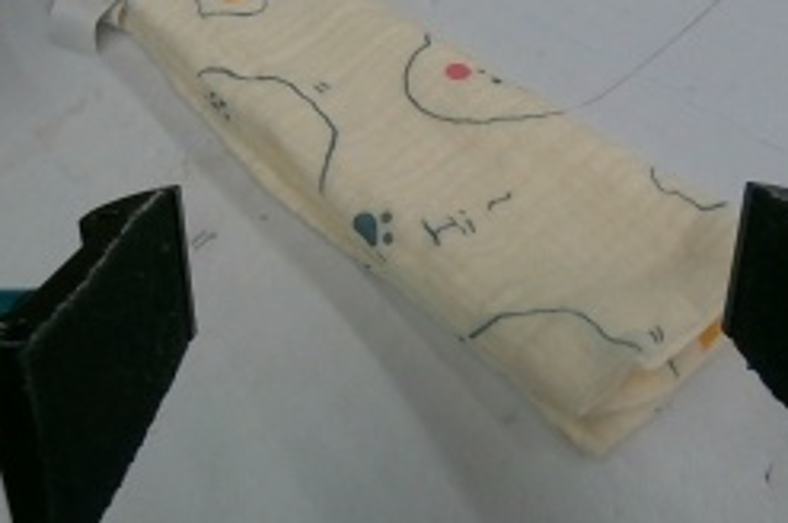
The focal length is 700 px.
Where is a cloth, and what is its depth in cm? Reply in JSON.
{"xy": [553, 247], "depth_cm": 16.7}
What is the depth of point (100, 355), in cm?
7.6
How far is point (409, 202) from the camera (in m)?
0.179
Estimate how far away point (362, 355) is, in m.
0.184
